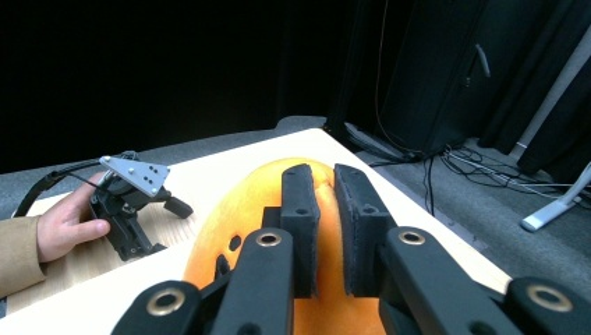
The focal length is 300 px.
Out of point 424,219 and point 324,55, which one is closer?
point 424,219

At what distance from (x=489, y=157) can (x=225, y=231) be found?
220.5 cm

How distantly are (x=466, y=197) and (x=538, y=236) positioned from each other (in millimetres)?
346

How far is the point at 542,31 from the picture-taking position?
1601 mm

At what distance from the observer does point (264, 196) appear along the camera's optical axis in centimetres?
11.3

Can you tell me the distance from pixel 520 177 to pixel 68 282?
213.2 cm

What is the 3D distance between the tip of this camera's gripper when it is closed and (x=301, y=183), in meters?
0.022

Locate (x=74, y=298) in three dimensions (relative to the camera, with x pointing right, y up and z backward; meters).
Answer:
(-0.170, -0.101, -0.232)

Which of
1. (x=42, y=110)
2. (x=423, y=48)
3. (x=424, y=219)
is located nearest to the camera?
(x=424, y=219)

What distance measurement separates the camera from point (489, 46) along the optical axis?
4.730ft

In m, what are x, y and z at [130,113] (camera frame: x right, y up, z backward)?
(-0.750, 0.244, -1.375)

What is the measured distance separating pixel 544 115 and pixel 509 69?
1.200 feet

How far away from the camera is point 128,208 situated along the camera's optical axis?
1.272ft

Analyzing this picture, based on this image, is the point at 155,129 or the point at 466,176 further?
the point at 466,176

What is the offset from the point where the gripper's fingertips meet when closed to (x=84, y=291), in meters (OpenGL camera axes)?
(-0.173, -0.090, -0.121)

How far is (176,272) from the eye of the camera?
0.265 m

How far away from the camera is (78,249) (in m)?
0.423

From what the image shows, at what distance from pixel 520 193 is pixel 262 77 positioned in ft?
5.092

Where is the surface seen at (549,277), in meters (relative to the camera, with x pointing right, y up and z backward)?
(1.055, -0.454, -1.245)

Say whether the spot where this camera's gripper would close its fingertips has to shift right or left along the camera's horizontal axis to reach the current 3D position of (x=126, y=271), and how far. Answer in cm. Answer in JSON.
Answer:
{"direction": "left", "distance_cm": 14.8}

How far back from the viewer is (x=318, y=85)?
179.1 cm

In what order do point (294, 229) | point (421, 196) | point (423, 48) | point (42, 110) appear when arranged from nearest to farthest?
point (294, 229)
point (42, 110)
point (423, 48)
point (421, 196)

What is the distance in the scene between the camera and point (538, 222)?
56.84 inches

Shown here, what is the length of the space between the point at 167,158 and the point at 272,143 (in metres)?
1.041

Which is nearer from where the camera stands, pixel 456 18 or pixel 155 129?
pixel 456 18

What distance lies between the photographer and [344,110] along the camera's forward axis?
175.9cm

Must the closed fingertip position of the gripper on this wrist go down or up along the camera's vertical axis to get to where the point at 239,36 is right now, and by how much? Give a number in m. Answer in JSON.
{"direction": "up", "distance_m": 0.611}
